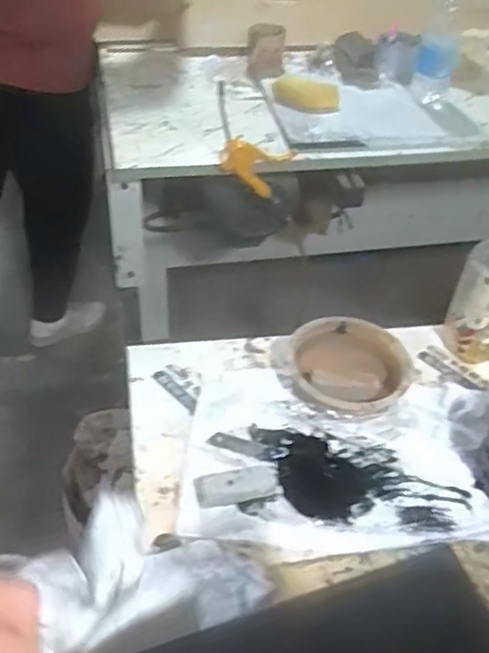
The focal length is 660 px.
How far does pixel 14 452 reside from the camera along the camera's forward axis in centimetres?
184.1

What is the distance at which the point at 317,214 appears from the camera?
4.957 feet

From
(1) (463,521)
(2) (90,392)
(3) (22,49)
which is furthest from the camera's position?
(2) (90,392)

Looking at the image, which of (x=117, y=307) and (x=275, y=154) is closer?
(x=275, y=154)

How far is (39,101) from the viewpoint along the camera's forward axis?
1.466m

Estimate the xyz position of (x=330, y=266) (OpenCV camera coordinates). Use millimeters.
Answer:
(312, -219, 2399)

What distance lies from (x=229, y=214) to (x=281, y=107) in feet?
0.701

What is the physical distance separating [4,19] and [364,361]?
44.18 inches

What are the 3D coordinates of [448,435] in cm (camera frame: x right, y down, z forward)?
(20.7, 11.1, 67.8)

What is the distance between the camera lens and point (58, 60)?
1.367m

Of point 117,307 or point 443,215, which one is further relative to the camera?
point 117,307

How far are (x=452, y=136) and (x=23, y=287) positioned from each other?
59.69 inches

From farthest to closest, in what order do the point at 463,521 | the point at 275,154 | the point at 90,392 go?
1. the point at 90,392
2. the point at 275,154
3. the point at 463,521

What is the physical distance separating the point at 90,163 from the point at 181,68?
0.495 m

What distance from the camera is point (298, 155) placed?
1061 mm

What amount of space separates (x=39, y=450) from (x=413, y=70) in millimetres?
1364

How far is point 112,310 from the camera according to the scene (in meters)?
2.078

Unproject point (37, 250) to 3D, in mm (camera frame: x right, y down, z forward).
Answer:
(-640, -234, 2006)

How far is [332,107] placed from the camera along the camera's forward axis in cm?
115.5

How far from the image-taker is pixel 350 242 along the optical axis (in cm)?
173.1

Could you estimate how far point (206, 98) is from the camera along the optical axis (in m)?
1.180

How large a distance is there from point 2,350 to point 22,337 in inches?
2.80

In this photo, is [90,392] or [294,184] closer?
[294,184]
